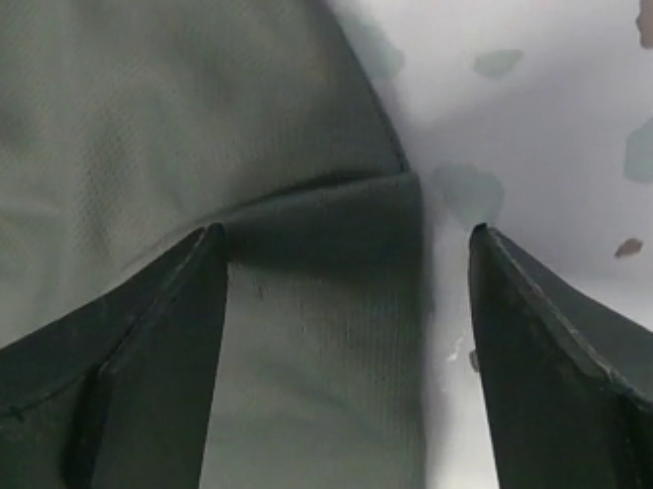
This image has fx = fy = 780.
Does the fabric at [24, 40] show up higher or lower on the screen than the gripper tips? higher
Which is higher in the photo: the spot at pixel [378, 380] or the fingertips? the fingertips
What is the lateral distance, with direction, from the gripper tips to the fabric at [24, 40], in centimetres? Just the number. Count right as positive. -6.8
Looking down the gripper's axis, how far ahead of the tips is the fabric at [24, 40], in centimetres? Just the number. 4.1
